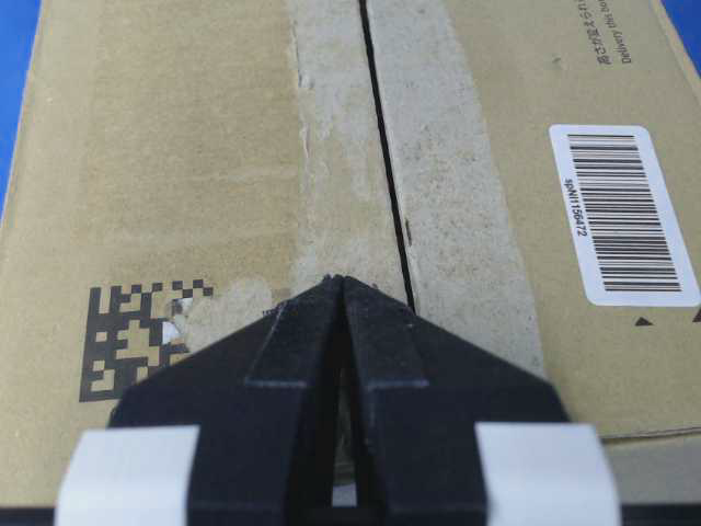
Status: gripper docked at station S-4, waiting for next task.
How far is the cardboard box at [165, 164] from me, looking through this camera? Report lengths in centimeters. -> 15.3cm.
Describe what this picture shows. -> A black gripper with white patches on its fingers is over a worn brown cardboard box with a seam, printed markings and a label, on a blue surface.
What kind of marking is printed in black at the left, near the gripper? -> A partly worn square matrix code
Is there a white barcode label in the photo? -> Yes, there is a white label with a barcode on it.
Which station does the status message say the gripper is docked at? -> Station S-4
